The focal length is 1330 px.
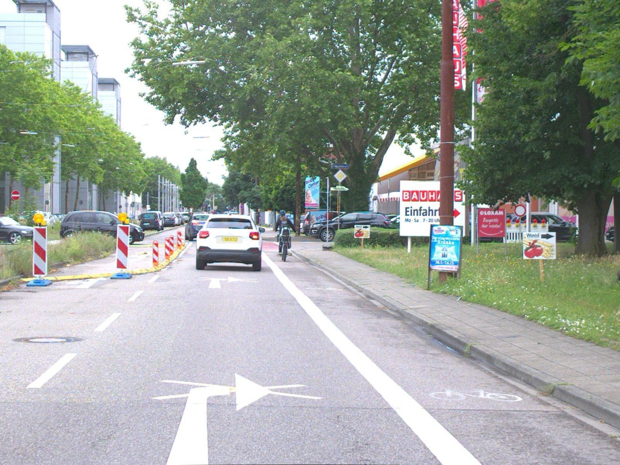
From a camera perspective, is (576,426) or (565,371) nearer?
(576,426)

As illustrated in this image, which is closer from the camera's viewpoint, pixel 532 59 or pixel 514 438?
pixel 514 438

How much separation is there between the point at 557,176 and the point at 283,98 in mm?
29294

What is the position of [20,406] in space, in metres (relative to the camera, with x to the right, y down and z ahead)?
(-2.33, 1.39, 10.65)

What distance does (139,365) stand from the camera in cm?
1385

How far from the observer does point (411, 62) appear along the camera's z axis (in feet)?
262

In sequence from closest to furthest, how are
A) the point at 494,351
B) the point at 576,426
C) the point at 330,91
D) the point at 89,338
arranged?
the point at 576,426
the point at 494,351
the point at 89,338
the point at 330,91

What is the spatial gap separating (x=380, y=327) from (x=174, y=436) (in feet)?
34.6

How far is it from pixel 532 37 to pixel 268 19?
37049 mm

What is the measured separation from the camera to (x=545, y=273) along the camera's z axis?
2633cm

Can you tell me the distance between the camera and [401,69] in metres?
75.4

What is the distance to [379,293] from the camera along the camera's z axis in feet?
88.3

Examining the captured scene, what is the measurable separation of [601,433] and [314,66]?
57281mm

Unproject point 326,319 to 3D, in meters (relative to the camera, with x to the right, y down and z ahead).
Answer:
(0.26, 1.35, 20.76)

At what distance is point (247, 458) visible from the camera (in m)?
8.58

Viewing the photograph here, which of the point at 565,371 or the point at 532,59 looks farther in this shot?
the point at 532,59

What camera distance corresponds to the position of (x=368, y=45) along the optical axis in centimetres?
6957

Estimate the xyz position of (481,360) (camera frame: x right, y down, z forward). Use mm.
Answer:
(2022, 1501, 15693)

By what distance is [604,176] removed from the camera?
4107cm

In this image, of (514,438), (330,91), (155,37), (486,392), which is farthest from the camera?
(155,37)

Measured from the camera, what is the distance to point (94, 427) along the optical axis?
982 centimetres

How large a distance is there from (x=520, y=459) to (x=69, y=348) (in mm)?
8019

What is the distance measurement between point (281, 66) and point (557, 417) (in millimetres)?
59919
